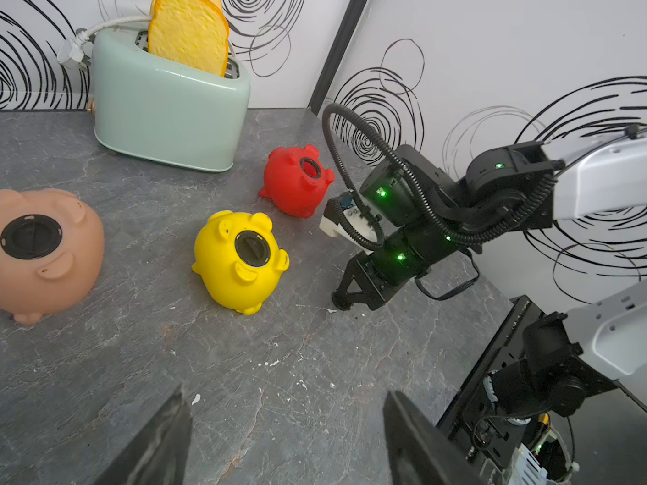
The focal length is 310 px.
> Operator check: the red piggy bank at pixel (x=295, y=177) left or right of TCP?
right
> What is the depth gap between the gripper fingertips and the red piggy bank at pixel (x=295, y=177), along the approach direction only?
42.5cm
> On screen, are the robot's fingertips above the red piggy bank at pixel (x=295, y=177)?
no
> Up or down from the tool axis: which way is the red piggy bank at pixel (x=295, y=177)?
down
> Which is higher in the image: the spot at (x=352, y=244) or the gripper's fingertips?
the spot at (x=352, y=244)
